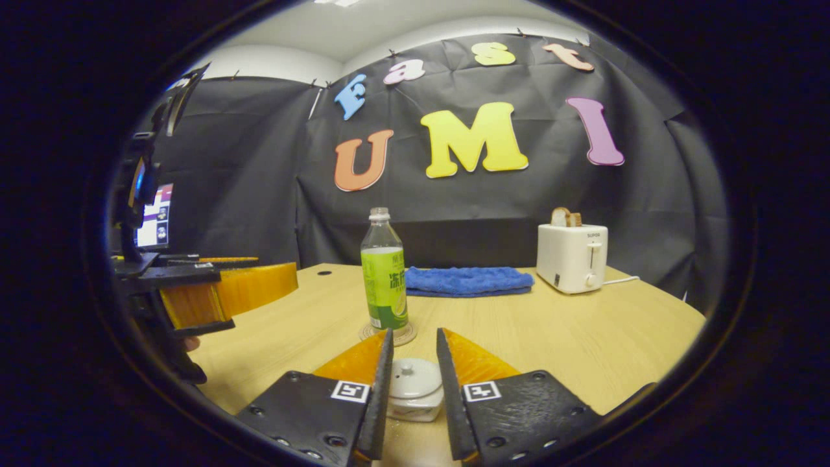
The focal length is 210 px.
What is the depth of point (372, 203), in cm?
77.7
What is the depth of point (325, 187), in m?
0.882
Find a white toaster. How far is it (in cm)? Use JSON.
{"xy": [572, 253], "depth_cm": 32.4}
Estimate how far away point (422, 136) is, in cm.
69.2
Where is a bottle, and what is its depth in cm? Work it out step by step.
Position in the image: (381, 247)
Edges: (363, 273), (404, 270)
Size in the image = √((404 - 363)² + (273 - 270)²) = 41 px
True size ≈ 5.5 cm
Distance = focal length · true size / size in the image = 210 · 5.5 / 41 = 28.2 cm
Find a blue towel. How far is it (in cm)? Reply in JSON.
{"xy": [456, 281], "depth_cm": 48.5}
